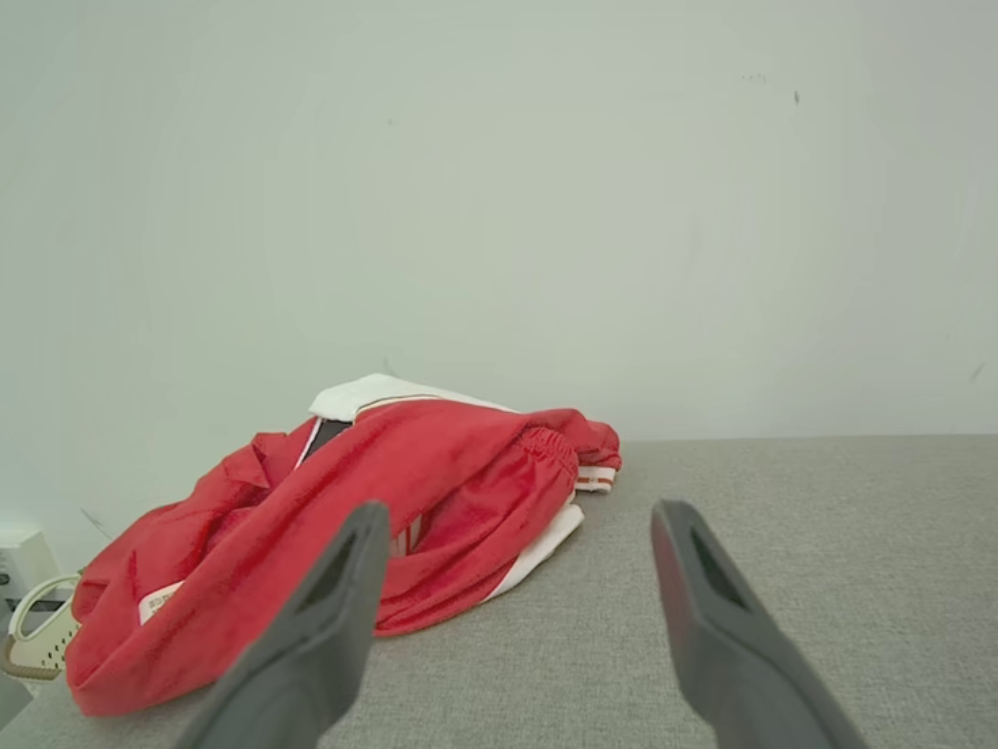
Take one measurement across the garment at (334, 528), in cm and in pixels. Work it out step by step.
Actual span ≈ 33.3 cm
Edge pixels: (74, 602), (617, 448)
Span in the image = √((617 − 74)² + (602 − 448)²) = 564 px
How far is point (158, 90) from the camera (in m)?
0.624
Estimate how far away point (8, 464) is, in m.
0.829
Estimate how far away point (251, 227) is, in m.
0.658
